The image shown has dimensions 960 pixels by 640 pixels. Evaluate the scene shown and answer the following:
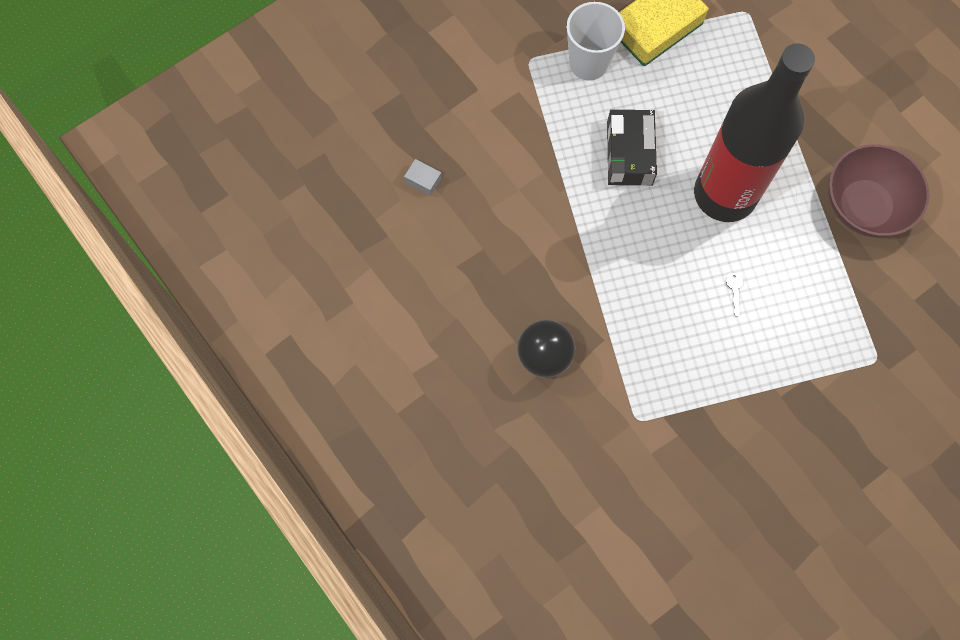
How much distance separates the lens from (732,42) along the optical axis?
135.5 centimetres

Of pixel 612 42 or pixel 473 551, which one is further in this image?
pixel 612 42

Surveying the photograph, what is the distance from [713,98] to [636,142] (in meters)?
0.131

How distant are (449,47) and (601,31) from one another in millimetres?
186

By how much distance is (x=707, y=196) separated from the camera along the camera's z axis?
125.3cm

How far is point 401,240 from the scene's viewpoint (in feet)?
4.183

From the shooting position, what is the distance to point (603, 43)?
1331 mm

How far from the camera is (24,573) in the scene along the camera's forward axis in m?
1.841

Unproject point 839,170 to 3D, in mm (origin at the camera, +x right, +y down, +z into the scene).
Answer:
(417, -173, 1276)

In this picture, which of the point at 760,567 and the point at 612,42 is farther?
the point at 612,42

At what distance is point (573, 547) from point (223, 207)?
1.834ft

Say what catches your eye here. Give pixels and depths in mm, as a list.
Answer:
- sponge [659, 25]: 1322 mm
- ball [546, 348]: 1172 mm

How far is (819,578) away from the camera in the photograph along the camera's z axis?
1164mm

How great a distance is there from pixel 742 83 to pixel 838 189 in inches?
6.92

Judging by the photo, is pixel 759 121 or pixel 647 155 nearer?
pixel 759 121

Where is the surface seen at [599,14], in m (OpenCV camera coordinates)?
(0.140, -0.359, 1.292)

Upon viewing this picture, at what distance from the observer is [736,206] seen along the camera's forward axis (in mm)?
1239

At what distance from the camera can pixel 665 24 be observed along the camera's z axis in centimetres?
132.2
